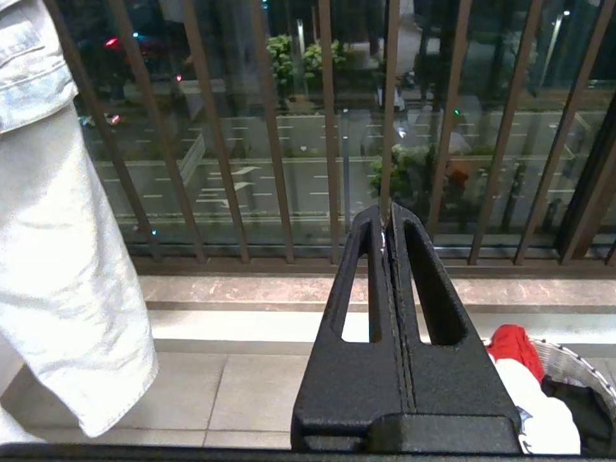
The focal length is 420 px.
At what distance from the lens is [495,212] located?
104.7 cm

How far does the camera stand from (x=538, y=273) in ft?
3.663

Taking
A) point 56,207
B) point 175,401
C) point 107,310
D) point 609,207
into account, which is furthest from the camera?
point 175,401

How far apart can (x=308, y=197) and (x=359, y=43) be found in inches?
15.65

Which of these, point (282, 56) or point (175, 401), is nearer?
point (282, 56)

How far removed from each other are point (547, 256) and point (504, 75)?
586 mm

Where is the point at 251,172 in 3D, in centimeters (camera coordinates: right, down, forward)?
(-13.4, -14.3, 102.5)

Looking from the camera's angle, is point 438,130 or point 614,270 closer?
point 438,130

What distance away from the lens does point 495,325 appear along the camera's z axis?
1152 mm

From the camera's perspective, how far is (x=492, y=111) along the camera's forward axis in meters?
0.852

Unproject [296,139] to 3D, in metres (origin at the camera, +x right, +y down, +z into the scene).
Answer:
(-0.024, -0.207, 0.946)

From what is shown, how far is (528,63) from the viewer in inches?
30.48

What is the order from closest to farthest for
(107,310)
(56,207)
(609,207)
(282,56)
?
(56,207), (107,310), (282,56), (609,207)

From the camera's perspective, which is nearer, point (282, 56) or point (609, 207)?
point (282, 56)

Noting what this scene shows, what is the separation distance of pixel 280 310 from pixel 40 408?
795 mm

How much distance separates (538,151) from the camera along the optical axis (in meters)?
0.911

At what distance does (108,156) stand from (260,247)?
0.441m

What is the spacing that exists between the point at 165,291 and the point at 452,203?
83.3 cm

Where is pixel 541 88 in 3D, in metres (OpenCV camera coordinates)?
(0.477, -0.292, 0.809)

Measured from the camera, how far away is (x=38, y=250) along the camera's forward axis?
55.9 centimetres

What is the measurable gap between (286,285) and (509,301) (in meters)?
0.621

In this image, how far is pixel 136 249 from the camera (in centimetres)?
124.9

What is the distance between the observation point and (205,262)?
3.999 feet
